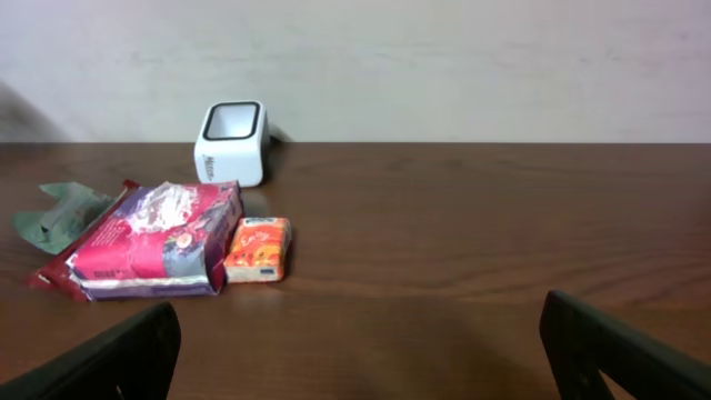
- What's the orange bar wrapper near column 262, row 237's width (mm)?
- ~52 mm
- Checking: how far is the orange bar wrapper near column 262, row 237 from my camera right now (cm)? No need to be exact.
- ~34 cm
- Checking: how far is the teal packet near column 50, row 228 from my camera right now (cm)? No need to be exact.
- ~36 cm
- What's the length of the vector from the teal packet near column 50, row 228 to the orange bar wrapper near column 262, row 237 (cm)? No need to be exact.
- ~22 cm
